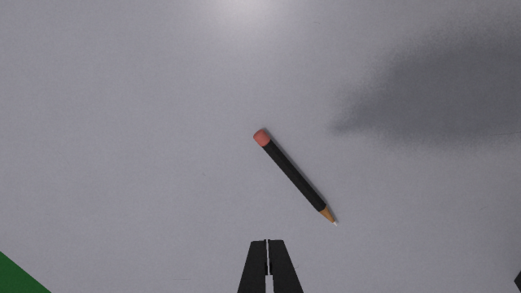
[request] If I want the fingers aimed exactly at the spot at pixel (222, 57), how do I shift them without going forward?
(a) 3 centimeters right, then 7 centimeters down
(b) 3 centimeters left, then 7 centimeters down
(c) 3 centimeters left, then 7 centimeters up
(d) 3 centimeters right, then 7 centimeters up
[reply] c
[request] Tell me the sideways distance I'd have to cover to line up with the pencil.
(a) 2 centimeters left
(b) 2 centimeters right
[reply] b
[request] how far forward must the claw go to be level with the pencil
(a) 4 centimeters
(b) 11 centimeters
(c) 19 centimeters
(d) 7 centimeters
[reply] b
